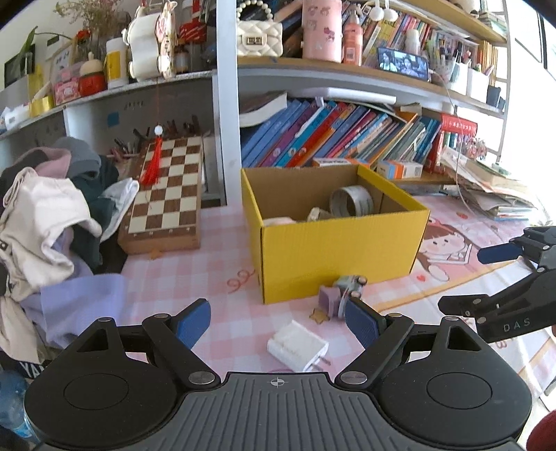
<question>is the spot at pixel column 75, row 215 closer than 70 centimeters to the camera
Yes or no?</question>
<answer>yes</answer>
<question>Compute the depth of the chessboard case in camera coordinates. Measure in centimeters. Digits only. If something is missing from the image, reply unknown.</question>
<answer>43.5</answer>
